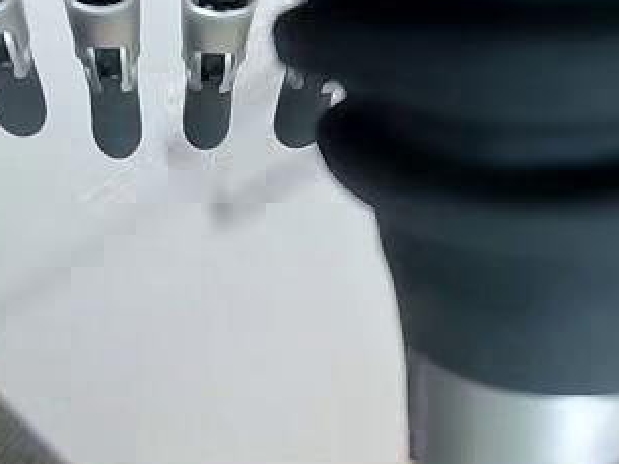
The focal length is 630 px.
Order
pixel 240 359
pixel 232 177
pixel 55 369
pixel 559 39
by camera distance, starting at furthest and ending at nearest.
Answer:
1. pixel 55 369
2. pixel 240 359
3. pixel 232 177
4. pixel 559 39

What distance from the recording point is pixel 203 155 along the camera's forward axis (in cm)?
52.8

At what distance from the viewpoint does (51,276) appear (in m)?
0.66

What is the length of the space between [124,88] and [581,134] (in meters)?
0.12

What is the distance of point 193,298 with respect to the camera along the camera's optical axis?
0.62 m

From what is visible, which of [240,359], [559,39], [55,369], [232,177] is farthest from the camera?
[55,369]

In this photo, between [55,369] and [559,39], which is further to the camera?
[55,369]

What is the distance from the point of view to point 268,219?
1.792ft

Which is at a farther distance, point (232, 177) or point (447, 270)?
point (232, 177)

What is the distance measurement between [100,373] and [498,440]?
0.73 m

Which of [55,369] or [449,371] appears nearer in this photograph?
[449,371]

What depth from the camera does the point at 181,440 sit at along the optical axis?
0.74 meters

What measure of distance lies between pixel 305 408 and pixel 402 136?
0.63m

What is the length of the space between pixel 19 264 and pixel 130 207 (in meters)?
0.18

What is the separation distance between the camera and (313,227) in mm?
540

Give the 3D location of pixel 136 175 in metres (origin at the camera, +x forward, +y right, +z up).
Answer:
(0.559, -0.159, 0.053)

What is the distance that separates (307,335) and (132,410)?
0.28 metres

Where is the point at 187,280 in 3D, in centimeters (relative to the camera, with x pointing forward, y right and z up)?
(60.8, -12.3, -4.8)

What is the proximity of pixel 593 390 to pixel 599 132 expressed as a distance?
22 millimetres

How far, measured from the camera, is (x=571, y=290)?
0.175ft

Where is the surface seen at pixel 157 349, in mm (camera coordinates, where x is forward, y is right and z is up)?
(674, -171, -131)

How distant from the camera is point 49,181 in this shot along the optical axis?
0.59 metres

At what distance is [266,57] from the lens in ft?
1.53
